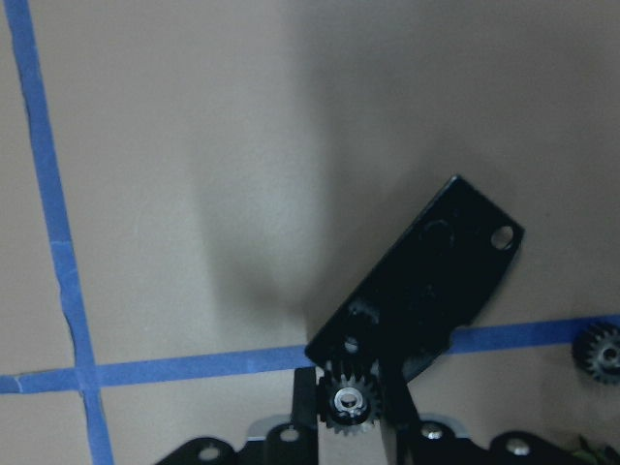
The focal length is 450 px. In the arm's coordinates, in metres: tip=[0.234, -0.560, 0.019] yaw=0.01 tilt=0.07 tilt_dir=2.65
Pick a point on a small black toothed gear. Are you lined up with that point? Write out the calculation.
Small black toothed gear: pixel (597, 343)
Spot straight below the gripper: (347, 395)
Offset right in the picture ≈ 0.095 m
Offset up in the picture ≈ 0.013 m
Picture right, in the arm's axes = (cos(yaw), sin(yaw)) = (cos(0.01), sin(0.01)) = (1.000, 0.010)
Picture up, in the arm's axes = (-sin(yaw), cos(yaw)) = (-0.010, 1.000)
Move = offset right × picture right + offset up × picture up = 0.095 × (1.000, 0.010) + 0.013 × (-0.010, 1.000) = (0.095, 0.014) m
Target = tip + move = (0.234, -0.560) + (0.095, 0.014) = (0.329, -0.546) m
Distance to move = √(0.095² + 0.014²) = 0.096 m
Lined up (within 0.02 m)? 0.096 ≥ 0.02, so no
